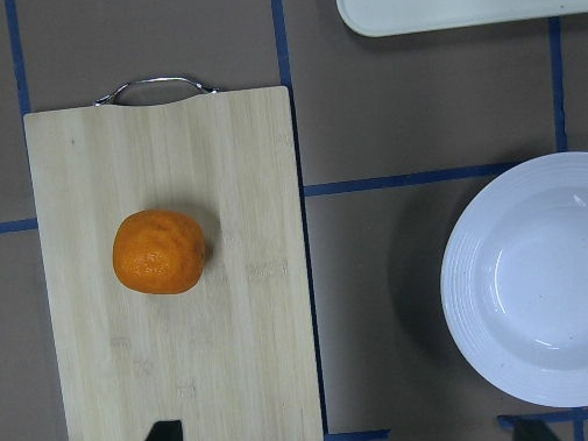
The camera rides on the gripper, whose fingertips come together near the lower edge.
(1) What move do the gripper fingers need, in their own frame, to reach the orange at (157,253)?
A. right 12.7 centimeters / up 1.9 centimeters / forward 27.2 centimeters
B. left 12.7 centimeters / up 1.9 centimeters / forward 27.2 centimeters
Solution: B. left 12.7 centimeters / up 1.9 centimeters / forward 27.2 centimeters
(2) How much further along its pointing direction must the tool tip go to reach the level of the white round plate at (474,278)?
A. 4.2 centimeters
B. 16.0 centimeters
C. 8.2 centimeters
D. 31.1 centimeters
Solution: D. 31.1 centimeters
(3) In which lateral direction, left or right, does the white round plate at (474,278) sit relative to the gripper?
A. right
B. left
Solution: A. right
